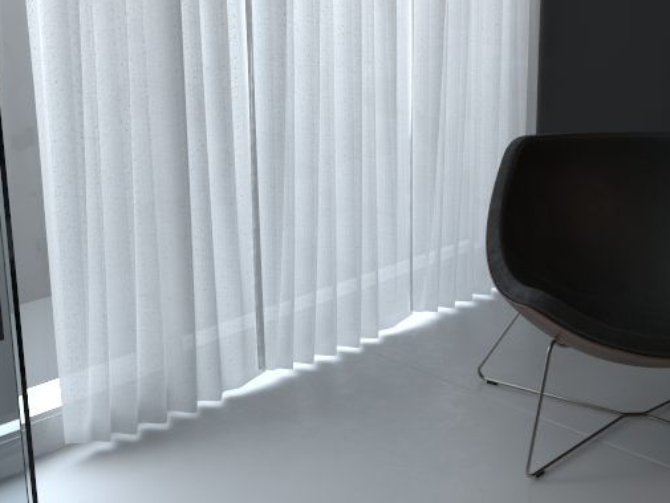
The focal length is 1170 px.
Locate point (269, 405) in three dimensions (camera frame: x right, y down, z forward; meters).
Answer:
(-0.17, 0.41, 3.19)

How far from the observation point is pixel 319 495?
2.73 meters

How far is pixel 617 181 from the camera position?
3.21m

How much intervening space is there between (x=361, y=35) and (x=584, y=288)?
0.93 meters

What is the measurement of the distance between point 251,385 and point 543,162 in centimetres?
102

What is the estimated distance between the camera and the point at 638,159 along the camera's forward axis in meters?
3.20

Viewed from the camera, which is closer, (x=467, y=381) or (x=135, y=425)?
(x=135, y=425)

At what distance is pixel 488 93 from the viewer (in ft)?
12.2

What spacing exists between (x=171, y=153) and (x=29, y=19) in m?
0.50

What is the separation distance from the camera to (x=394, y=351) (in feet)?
11.5

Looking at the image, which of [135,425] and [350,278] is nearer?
[135,425]

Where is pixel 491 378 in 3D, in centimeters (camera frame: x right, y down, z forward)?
(44, 36, 328)

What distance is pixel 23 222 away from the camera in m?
2.84

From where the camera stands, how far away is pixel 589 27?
3.69 meters

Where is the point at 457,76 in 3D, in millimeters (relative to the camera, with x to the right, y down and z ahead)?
(378, -541, 3586)

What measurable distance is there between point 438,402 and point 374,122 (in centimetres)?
82

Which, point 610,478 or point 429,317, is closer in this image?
point 610,478

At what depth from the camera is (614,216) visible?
3.19m

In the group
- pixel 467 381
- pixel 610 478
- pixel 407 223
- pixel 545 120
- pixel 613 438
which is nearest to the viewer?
pixel 610 478

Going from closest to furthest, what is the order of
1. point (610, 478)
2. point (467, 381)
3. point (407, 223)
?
point (610, 478), point (467, 381), point (407, 223)

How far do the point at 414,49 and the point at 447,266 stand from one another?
28.3 inches

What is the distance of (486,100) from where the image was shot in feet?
12.2

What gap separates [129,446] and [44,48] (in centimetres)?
101
